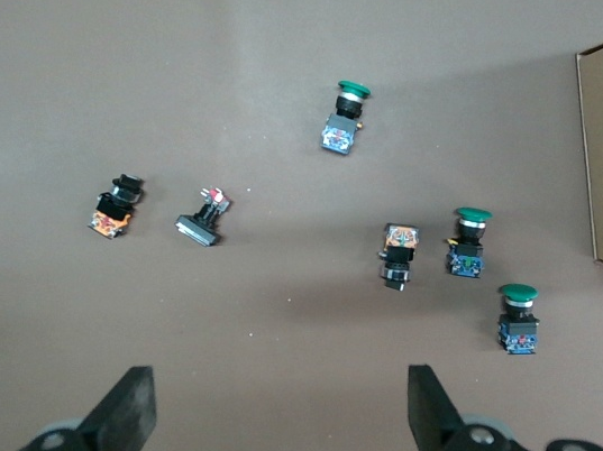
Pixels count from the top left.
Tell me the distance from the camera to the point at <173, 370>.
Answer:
56.8 cm.
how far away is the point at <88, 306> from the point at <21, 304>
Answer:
9.0 cm.
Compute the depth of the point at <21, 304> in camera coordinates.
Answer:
57.1 cm.
